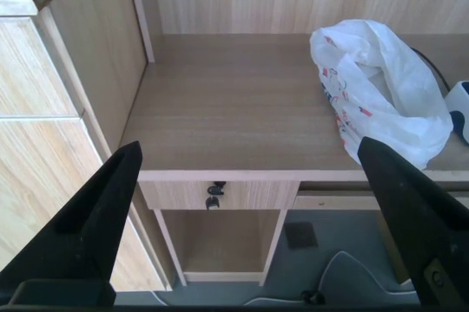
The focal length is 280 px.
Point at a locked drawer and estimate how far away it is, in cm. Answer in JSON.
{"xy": [171, 195], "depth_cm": 52.6}
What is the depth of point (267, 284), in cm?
100.7
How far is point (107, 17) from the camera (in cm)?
43.7
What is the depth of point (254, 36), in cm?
73.2
